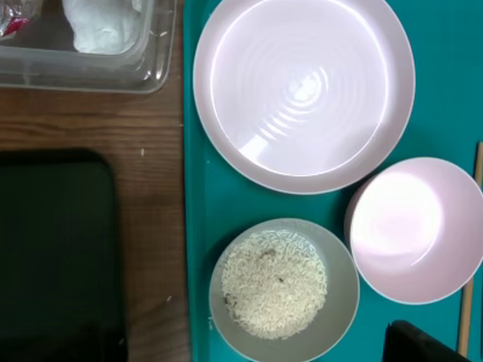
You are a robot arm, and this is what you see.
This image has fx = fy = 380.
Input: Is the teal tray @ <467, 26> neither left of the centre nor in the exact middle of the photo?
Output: yes
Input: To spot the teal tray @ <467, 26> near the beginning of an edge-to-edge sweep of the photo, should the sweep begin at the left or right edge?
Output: right
